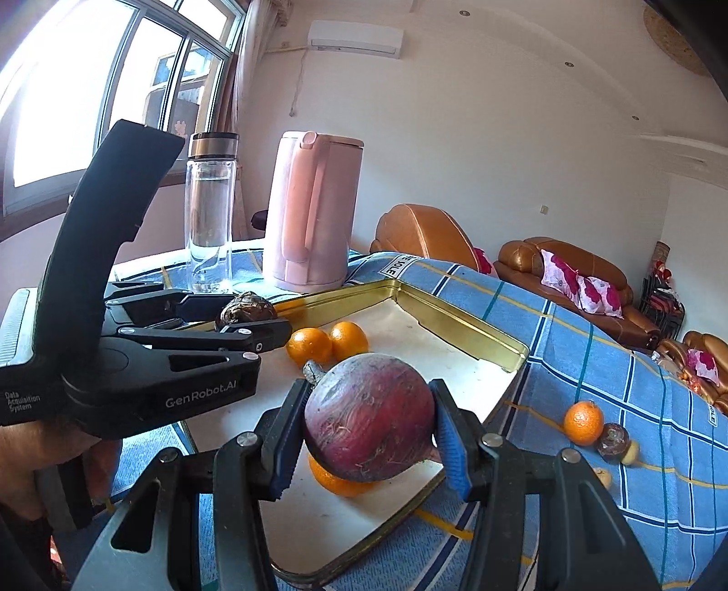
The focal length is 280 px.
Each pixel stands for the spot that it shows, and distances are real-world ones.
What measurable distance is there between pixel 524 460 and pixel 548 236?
3.087 metres

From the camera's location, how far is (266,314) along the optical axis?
6.82 inches

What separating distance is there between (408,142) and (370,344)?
235.6 cm

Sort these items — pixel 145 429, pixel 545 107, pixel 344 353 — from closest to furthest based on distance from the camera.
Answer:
1. pixel 145 429
2. pixel 344 353
3. pixel 545 107

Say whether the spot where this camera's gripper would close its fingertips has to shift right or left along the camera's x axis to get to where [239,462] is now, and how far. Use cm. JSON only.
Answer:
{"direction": "left", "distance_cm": 3.5}

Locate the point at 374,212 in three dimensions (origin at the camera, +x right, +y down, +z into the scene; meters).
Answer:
(0.065, -0.887, 2.363)

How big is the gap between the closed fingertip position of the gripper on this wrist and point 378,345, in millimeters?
167

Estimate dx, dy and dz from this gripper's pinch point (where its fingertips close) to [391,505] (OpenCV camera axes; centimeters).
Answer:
(1.4, 8.1, 1.1)

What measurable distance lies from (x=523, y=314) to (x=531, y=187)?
8.621 feet

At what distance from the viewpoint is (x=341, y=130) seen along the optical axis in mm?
2019

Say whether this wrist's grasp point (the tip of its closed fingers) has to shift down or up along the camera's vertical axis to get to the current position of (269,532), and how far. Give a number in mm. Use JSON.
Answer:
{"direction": "down", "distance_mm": 82}

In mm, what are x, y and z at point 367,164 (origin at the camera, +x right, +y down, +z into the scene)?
(5, -1274, 2168)

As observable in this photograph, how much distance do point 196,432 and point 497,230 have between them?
2771 mm

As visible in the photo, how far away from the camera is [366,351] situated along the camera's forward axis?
0.255 meters

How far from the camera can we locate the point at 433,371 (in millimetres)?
272

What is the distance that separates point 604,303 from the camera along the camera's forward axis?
6.390 feet

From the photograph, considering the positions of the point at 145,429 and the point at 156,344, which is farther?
the point at 156,344

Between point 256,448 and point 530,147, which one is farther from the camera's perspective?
point 530,147

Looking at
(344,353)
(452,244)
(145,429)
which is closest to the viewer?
(145,429)

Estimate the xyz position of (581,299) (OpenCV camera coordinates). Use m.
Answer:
(1.841, -0.116, 1.884)

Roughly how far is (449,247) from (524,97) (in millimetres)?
2202

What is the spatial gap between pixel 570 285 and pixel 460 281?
2180 millimetres

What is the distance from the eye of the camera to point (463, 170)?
2173mm

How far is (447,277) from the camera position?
0.402 metres

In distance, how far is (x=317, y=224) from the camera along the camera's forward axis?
1.160 feet

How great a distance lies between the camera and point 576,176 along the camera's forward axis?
2.082 meters

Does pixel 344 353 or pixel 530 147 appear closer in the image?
pixel 344 353
